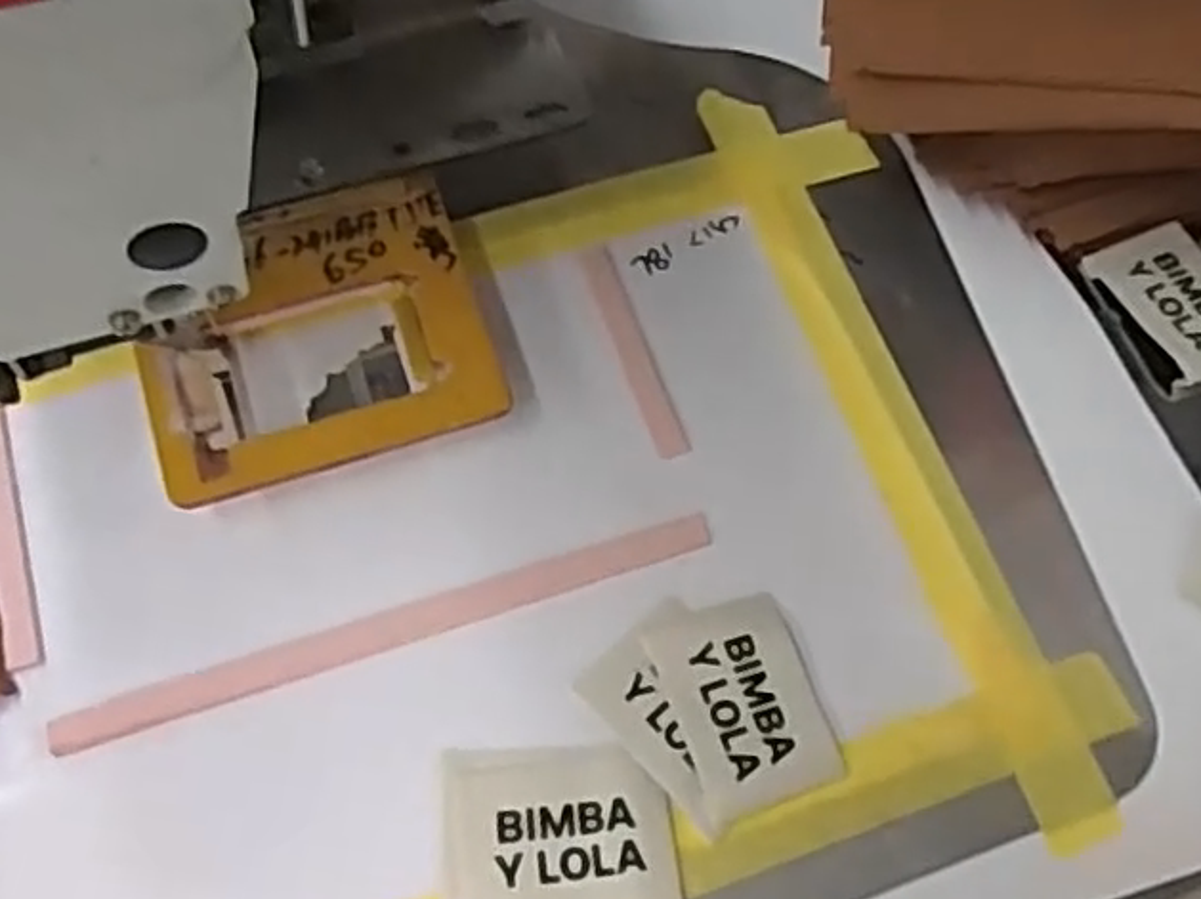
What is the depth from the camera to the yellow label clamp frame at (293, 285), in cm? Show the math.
Edge pixels: (142, 387), (475, 288)
Real size across the view ≈ 10.9 cm
Apparent size = √((475 − 142)² + (387 − 288)²) = 347 px
Focal length ≈ 1170 px
Distance from the camera = focal length × real size / apparent size = 1170 × 10.9 / 347 = 36.8 cm
